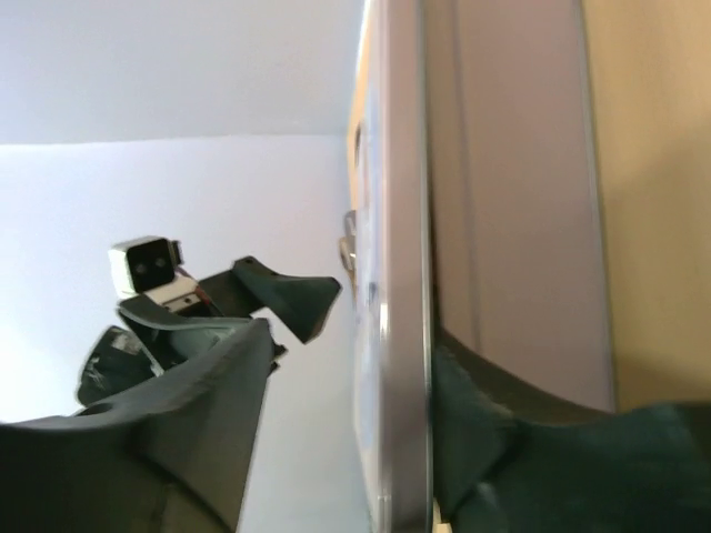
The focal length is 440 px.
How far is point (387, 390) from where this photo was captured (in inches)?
4.17

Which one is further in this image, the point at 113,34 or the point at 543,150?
the point at 113,34

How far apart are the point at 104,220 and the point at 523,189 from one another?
885 millimetres

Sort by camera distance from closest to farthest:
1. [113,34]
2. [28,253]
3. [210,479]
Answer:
[210,479] < [113,34] < [28,253]

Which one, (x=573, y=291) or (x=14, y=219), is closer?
(x=573, y=291)

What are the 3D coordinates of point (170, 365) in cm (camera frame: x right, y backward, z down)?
(-13.0, -30.4, 6.7)

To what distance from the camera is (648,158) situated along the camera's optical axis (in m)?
0.109

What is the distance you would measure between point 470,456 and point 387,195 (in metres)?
0.063

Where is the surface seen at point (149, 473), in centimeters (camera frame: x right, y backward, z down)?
(-3.1, -6.5, 3.1)

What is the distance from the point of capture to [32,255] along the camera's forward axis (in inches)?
31.66

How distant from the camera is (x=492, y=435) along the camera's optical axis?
6.6 cm

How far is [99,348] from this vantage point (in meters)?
0.378

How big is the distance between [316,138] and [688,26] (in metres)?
0.880

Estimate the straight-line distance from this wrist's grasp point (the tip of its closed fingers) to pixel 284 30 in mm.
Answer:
612

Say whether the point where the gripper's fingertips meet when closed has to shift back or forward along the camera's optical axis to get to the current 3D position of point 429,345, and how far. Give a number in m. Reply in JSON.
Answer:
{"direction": "back", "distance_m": 0.041}

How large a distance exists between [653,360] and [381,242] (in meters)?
0.077

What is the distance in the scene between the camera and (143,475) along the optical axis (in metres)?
0.063

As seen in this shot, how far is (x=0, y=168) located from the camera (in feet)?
2.705

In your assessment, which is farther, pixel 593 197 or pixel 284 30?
pixel 284 30

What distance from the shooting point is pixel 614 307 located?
4.89 inches

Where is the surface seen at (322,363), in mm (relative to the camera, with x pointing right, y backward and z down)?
(-67, -844, 180)

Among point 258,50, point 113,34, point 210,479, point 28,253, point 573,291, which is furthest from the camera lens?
point 28,253

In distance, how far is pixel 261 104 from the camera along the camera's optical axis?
0.802 meters

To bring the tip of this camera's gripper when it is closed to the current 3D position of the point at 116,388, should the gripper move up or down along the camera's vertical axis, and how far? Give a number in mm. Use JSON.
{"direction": "down", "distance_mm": 81}

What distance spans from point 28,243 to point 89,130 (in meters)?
0.240

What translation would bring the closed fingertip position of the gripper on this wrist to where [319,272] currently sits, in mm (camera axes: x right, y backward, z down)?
(-71, -730, -13)

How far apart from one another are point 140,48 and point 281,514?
2.608 ft
